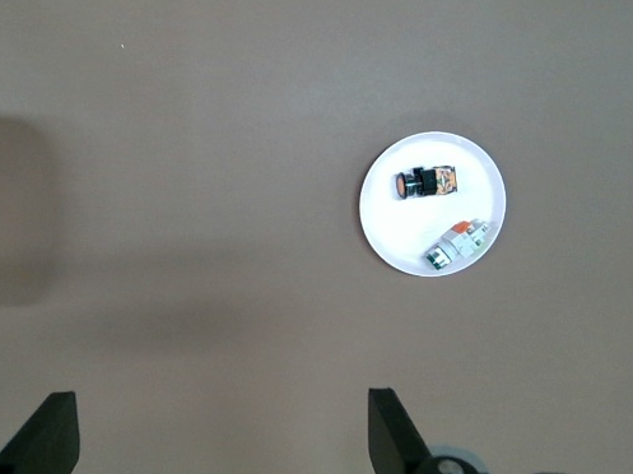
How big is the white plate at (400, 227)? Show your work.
Physical span ≈ 18.5 cm
Edges: (432, 131), (432, 275)
Span in pixels = 275 - 131 = 144 px
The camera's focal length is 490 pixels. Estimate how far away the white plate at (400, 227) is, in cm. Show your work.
Distance from the camera = focal length * physical span / span in pixels = 490 * 18.5 / 144 = 63.0 cm
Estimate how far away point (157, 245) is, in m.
0.659
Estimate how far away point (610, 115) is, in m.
0.623
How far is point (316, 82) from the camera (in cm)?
62.9
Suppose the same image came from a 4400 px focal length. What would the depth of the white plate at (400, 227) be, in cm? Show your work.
Distance from the camera = focal length * physical span / span in pixels = 4400 * 18.5 / 144 = 565.3 cm
